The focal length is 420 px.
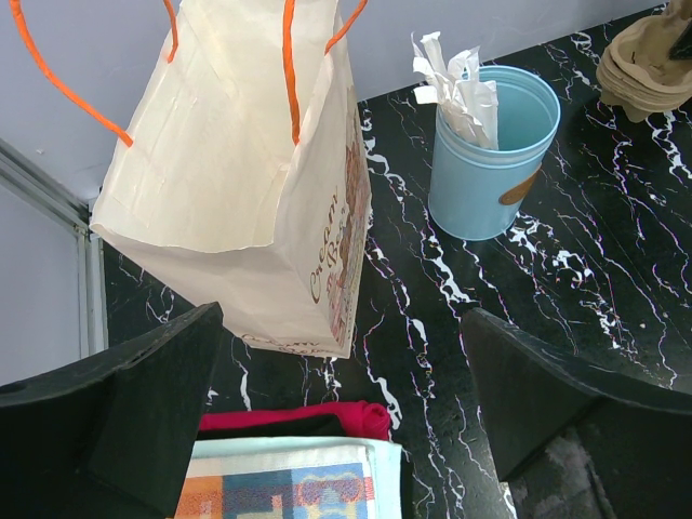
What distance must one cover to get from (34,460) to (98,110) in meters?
0.533

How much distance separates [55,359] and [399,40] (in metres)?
0.565

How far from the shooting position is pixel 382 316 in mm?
465

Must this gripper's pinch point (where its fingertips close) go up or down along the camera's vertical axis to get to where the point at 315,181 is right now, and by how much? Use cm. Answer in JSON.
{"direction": "up", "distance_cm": 7.0}

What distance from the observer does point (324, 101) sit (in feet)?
0.829

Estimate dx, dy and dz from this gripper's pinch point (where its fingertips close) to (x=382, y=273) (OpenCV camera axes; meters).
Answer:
(0.042, -0.008, 0.338)

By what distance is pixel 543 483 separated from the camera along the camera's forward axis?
91mm

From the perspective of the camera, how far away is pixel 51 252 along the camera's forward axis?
20.87 inches

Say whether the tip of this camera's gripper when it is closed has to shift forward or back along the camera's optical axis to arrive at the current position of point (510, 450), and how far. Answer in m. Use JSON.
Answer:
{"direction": "back", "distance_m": 0.041}

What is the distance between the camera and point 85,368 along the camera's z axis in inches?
3.42

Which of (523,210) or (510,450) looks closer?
(510,450)

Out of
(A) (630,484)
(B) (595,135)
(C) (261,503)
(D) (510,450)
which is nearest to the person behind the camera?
(A) (630,484)

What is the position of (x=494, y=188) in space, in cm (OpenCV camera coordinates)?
(13.9, -7.1, 39.8)

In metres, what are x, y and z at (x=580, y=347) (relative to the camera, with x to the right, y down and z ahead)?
(0.237, 0.086, 0.427)

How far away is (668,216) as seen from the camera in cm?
47.5

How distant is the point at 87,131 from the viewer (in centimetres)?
50.8

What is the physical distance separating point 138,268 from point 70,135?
0.178 meters

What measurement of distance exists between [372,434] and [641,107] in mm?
490

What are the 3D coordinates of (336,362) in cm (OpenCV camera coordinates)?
(-1.1, 10.6, 44.9)

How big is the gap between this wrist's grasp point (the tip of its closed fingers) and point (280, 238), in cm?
8.3

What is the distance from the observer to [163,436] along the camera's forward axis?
0.104 metres

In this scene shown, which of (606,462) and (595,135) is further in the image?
(595,135)

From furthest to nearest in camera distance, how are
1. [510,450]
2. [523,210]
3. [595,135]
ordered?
[595,135] → [523,210] → [510,450]

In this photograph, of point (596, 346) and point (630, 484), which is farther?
point (596, 346)

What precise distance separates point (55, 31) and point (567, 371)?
51.6cm

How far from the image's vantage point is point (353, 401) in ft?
1.412

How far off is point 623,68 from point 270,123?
411 millimetres
